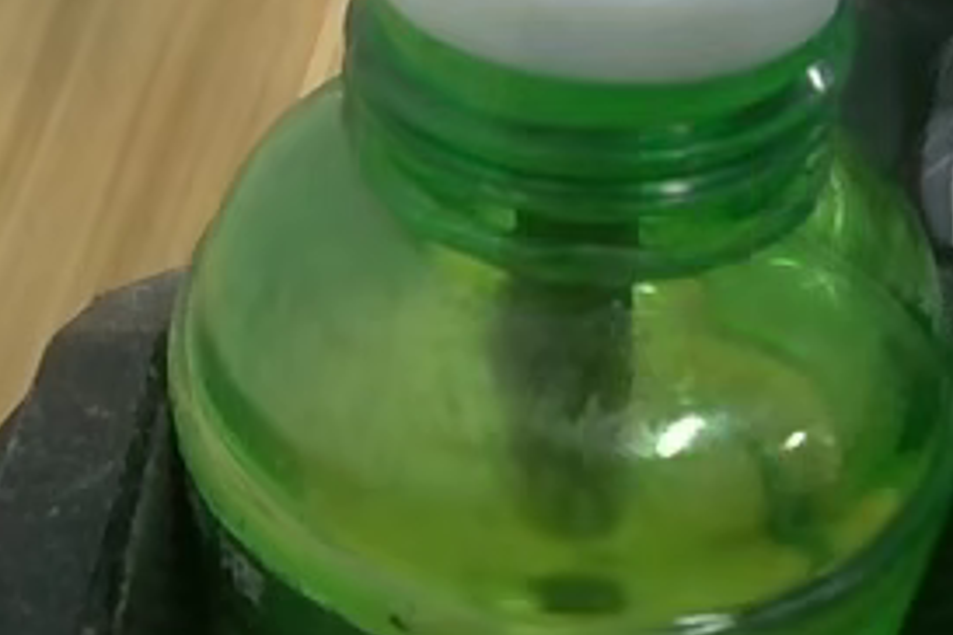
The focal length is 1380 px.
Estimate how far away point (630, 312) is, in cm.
6.3
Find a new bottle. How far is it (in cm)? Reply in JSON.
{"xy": [560, 455], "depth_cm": 6.3}
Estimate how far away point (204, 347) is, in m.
0.07
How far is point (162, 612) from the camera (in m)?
0.07
